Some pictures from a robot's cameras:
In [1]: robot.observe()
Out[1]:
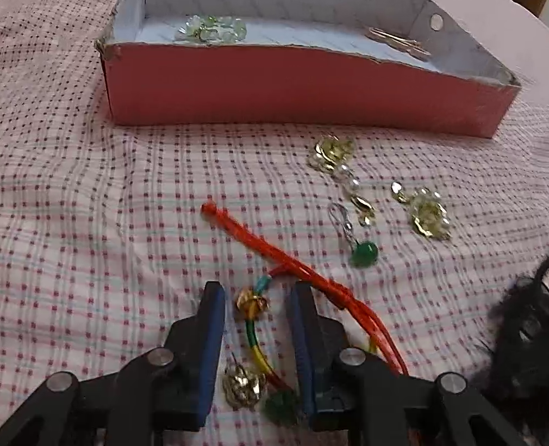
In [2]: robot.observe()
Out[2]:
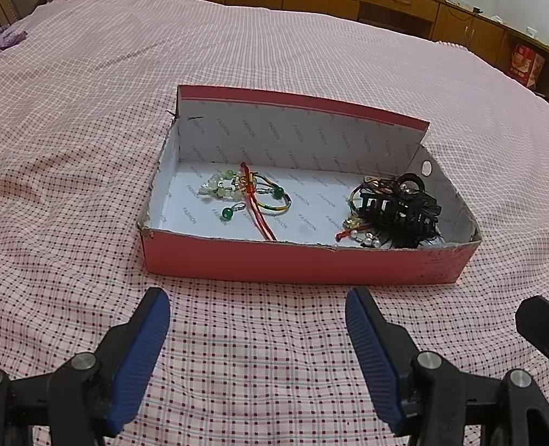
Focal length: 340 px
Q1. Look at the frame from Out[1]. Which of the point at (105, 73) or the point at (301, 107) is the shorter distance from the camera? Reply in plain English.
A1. Of the point at (105, 73) and the point at (301, 107), the camera is closer to the point at (105, 73).

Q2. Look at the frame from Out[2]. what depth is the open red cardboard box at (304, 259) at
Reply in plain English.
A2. The open red cardboard box at (304, 259) lies at roughly 22.5cm from the camera.

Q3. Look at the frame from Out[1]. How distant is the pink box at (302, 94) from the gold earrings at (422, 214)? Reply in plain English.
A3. A straight line from the gold earrings at (422, 214) to the pink box at (302, 94) would be 8.2cm long.

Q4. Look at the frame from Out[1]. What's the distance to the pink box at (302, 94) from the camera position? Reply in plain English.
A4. The estimated depth of the pink box at (302, 94) from the camera is 15.7cm.

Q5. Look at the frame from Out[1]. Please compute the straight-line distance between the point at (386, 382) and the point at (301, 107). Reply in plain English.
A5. In the real scene, the point at (386, 382) and the point at (301, 107) are separated by 13.4cm, point to point.

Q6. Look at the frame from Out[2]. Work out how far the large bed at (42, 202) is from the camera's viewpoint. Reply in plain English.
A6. From the look of it, the large bed at (42, 202) is 26.5cm from the camera.

